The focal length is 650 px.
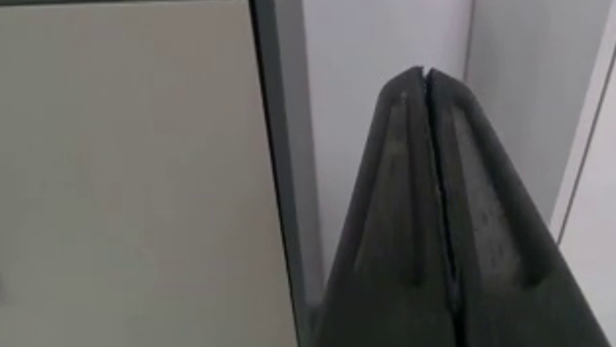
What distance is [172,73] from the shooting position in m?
0.38

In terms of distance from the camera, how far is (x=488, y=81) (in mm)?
609

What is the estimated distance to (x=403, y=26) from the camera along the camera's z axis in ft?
2.23

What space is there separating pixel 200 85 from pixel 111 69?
0.166 feet

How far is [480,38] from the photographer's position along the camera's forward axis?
637 millimetres

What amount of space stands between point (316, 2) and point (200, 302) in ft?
1.07

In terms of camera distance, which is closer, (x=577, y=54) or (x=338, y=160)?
(x=577, y=54)

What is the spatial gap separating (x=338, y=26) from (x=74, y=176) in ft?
1.13

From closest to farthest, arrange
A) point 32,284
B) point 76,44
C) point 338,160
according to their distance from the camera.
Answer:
1. point 76,44
2. point 32,284
3. point 338,160

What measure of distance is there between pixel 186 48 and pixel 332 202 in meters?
0.53

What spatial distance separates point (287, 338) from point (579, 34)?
13.53 inches

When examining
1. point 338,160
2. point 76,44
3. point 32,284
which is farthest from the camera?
point 338,160

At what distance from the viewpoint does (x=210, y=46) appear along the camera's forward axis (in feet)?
1.22

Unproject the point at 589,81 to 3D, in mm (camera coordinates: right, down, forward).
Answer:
(172, -56, 376)

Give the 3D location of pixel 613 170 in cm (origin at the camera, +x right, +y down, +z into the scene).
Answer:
(21.1, -0.2, 42.6)

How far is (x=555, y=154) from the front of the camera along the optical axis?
442 millimetres

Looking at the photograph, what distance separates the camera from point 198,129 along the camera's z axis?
40.8 cm

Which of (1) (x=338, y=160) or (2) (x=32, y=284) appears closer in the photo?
(2) (x=32, y=284)

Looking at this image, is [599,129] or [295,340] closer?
[599,129]

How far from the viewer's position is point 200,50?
37.2 cm

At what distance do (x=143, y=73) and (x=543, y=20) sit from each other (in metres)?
0.28

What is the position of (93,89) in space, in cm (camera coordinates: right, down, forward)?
(-12.5, -5.0, 39.0)

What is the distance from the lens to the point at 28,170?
43.2 cm
